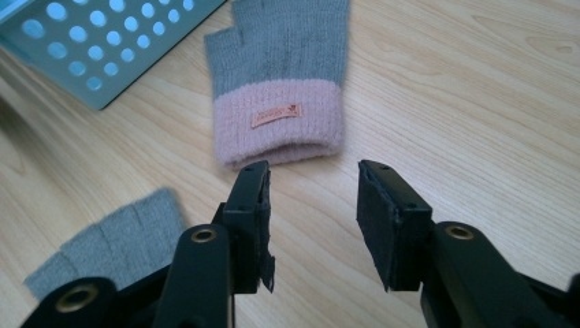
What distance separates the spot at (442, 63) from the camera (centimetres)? 20.7
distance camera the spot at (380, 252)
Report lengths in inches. 3.2
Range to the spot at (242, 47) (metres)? 0.220
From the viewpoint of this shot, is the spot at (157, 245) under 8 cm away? No
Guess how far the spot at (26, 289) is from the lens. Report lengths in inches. 6.8
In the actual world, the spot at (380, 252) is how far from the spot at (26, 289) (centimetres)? 20.6
